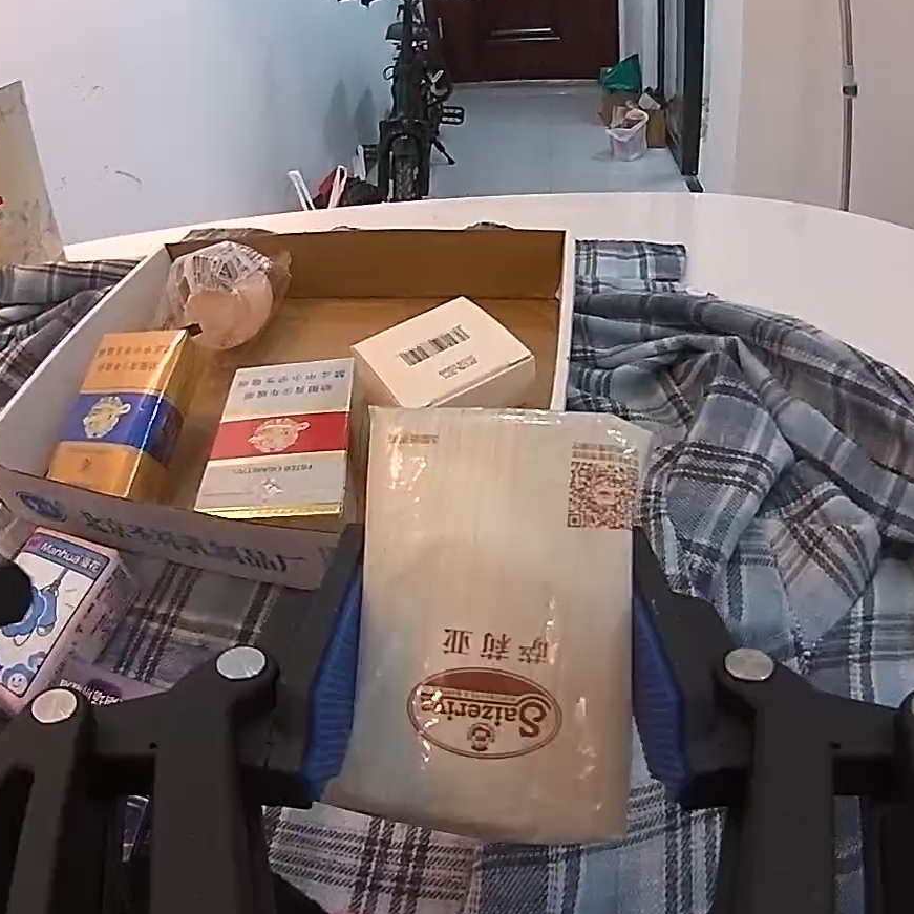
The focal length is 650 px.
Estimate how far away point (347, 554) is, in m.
0.104
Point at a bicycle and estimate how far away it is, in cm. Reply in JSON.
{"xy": [421, 84], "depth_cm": 230.0}
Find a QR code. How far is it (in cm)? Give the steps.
Location: (601, 487)
Endpoints: (569, 493), (638, 493)
Apparent size = 638 − 569 = 69 px
Actual size ≈ 1.2 cm
Distance from the camera = focal length × actual size ÷ apparent size = 650 × 1.2 ÷ 69 = 11.3 cm
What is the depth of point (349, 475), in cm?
22.5
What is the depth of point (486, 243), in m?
0.315
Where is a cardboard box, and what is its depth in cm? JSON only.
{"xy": [357, 283], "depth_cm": 34.0}
